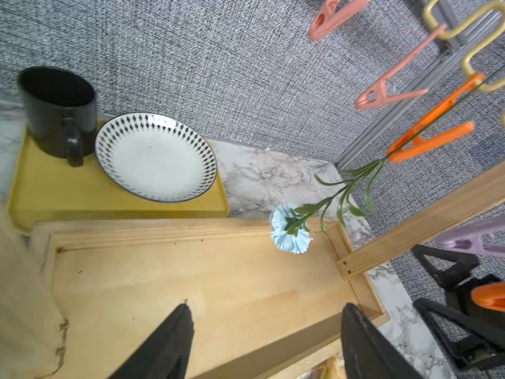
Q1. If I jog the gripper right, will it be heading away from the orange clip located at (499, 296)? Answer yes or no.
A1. No

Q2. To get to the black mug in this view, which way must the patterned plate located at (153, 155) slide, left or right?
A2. Left

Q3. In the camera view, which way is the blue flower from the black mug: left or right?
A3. Right

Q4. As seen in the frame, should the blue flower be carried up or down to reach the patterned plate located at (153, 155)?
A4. Up

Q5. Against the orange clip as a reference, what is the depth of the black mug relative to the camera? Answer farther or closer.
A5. Farther

